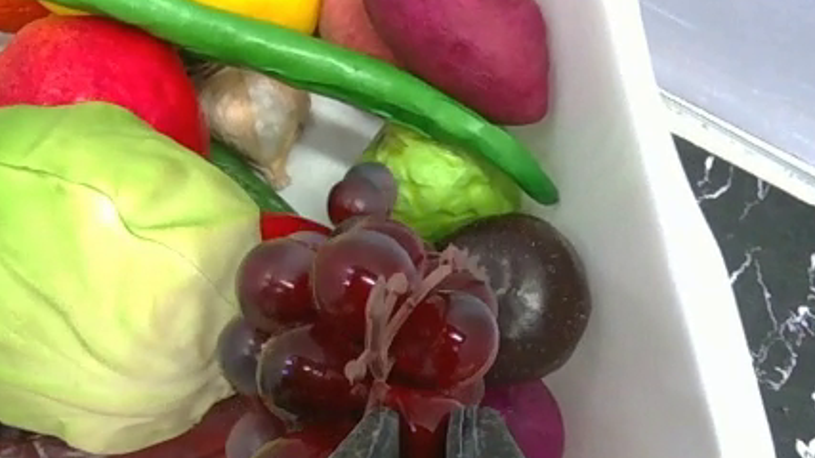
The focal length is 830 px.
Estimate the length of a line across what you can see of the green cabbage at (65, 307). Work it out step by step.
Real size ≈ 8.8 cm
Opposite edges: (42, 432), (103, 104)
Size in the image = √((103 − 42)² + (432 − 104)²) = 334 px
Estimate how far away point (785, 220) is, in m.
0.419
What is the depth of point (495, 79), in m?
0.292
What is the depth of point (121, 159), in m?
0.207
